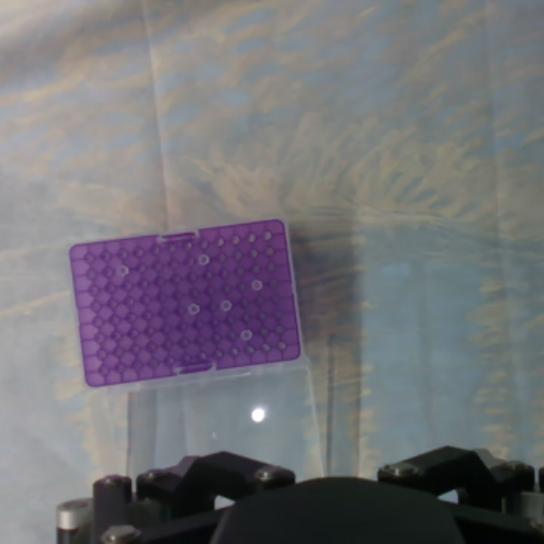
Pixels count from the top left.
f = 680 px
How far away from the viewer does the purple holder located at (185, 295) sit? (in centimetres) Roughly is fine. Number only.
38
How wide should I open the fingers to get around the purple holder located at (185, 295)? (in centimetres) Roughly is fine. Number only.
8
